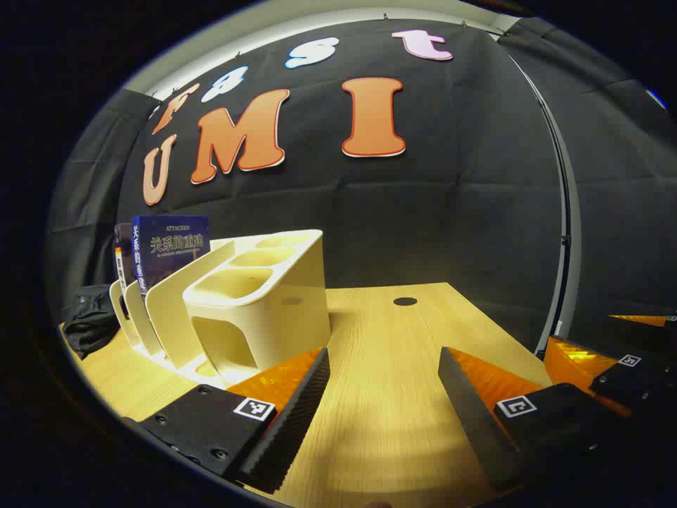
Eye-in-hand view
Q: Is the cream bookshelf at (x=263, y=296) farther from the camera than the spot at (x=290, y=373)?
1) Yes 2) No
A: 1) Yes
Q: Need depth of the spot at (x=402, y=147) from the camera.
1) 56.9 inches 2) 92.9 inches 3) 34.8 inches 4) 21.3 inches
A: 4) 21.3 inches
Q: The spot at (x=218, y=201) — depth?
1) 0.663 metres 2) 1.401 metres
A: 1) 0.663 metres
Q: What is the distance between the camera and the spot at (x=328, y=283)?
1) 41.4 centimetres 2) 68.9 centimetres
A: 2) 68.9 centimetres
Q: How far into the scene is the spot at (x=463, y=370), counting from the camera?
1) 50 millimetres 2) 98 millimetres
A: 2) 98 millimetres
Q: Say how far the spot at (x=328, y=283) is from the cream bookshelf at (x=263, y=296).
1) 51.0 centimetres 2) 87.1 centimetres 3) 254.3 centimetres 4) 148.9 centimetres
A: 1) 51.0 centimetres
